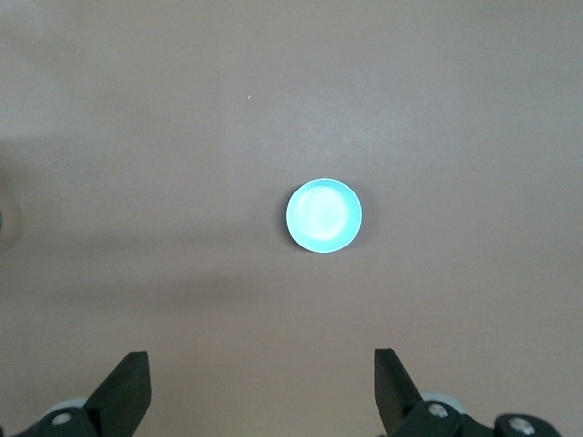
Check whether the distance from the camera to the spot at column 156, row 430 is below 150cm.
yes

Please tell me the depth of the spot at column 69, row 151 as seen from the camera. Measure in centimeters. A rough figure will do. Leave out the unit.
62

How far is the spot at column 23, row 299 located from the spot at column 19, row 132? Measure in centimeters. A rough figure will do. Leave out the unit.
28

